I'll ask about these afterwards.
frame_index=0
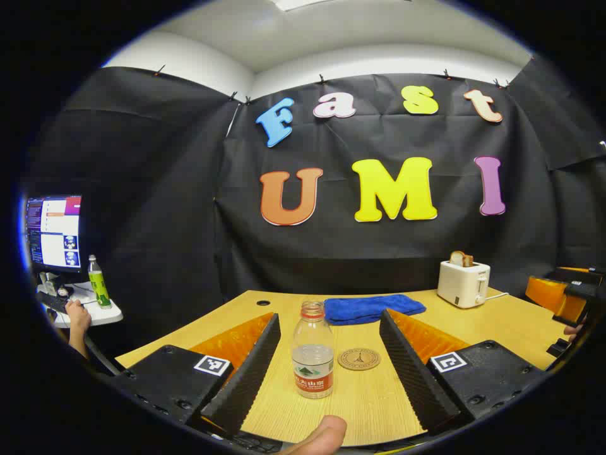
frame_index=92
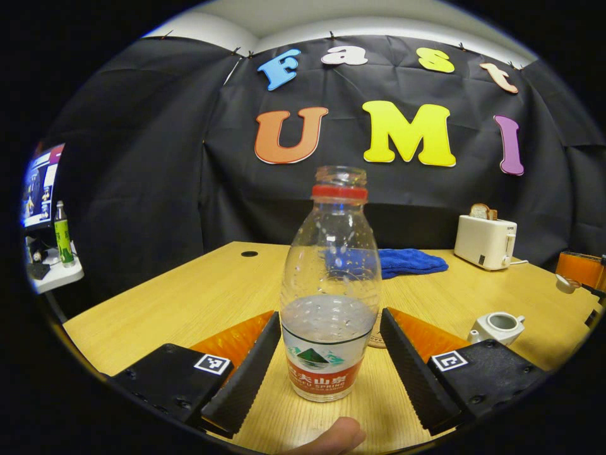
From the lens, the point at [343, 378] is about 103mm away.
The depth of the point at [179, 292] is 313mm.
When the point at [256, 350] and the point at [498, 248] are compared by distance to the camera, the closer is the point at [256, 350].
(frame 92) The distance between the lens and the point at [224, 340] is 97mm.
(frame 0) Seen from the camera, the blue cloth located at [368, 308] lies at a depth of 548mm.
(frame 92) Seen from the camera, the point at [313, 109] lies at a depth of 645mm.
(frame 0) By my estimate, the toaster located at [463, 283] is 440mm from the camera.
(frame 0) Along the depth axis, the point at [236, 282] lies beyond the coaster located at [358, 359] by 596mm.
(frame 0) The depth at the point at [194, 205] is 834mm.
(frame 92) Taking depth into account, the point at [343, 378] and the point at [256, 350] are 70mm apart.
